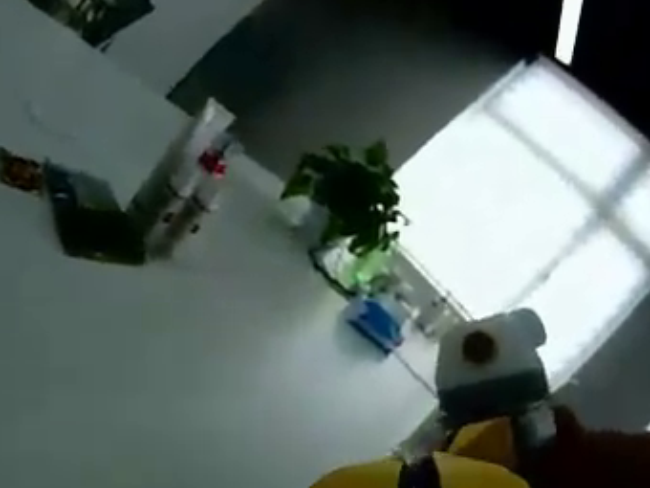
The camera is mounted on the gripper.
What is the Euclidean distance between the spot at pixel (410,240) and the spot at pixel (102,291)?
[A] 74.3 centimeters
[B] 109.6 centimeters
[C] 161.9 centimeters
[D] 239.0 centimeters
D
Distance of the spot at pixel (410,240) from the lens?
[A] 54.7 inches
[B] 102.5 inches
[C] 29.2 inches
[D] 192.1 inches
B
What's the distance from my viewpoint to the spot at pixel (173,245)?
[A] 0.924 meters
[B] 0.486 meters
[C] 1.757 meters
B
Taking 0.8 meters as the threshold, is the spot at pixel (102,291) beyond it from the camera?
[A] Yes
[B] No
B
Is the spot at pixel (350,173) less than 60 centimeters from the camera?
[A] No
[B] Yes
A
